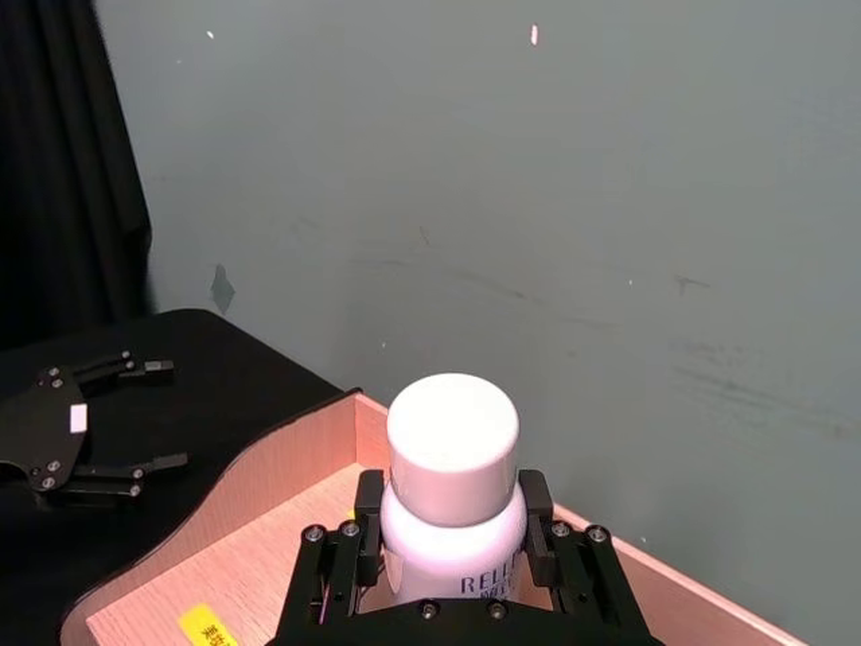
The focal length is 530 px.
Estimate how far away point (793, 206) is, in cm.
28.5
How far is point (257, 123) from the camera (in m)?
0.592
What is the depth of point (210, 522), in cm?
29.1
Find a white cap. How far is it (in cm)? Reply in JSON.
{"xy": [452, 423], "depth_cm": 13.5}
